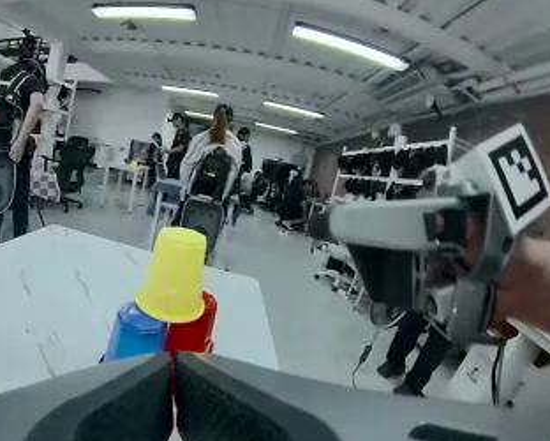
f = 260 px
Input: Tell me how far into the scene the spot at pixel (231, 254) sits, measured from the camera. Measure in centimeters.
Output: It's about 329.3 cm away.
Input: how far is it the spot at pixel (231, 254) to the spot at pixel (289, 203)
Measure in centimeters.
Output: It's about 208.6 cm.
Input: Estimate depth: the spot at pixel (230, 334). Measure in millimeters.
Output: Looks like 496 mm.
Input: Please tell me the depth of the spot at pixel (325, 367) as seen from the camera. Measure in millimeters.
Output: Approximately 1730 mm.
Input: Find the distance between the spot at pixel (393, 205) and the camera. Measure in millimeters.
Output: 189 mm.
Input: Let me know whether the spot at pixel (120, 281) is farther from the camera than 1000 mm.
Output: No
